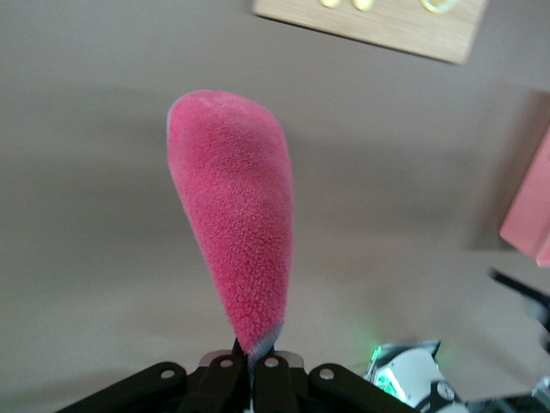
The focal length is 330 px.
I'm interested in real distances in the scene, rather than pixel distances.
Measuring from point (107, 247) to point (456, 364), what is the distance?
3.109 feet

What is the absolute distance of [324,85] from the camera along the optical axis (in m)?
0.48

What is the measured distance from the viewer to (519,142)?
63.4 cm

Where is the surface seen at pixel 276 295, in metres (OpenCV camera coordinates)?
(-0.001, 0.036, 0.140)

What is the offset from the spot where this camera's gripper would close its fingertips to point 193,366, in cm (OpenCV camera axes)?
(-15.3, 24.3, 48.2)

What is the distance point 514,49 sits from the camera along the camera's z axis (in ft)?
1.78

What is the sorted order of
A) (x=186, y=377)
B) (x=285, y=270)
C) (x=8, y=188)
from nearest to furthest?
(x=186, y=377)
(x=285, y=270)
(x=8, y=188)

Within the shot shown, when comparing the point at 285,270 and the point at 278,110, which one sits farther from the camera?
the point at 278,110

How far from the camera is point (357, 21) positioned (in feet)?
1.47

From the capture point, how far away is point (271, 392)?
95 millimetres

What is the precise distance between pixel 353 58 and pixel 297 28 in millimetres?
93

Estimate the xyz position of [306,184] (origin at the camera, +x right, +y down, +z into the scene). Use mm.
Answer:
(47, -42, 543)

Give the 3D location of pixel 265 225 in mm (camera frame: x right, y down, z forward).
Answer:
(-5, 7, 152)

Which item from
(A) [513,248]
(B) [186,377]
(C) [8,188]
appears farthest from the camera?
(A) [513,248]

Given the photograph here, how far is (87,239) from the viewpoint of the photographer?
48.0 cm

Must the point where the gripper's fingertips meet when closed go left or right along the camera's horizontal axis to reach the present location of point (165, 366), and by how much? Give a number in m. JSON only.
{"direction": "left", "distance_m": 0.027}

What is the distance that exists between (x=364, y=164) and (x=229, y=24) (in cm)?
29.6

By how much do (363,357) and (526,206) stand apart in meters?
0.48

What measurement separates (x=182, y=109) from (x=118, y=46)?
278 mm

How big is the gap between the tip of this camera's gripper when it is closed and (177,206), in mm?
369

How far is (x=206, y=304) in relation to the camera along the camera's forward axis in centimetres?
59.1

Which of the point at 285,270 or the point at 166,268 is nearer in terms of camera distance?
the point at 285,270

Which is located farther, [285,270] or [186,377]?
[285,270]

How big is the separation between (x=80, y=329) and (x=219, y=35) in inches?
19.63

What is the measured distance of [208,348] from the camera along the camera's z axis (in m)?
0.64

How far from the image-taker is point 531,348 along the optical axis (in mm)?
1009

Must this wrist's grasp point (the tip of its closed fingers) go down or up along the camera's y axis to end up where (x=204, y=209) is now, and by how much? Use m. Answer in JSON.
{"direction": "up", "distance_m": 0.063}
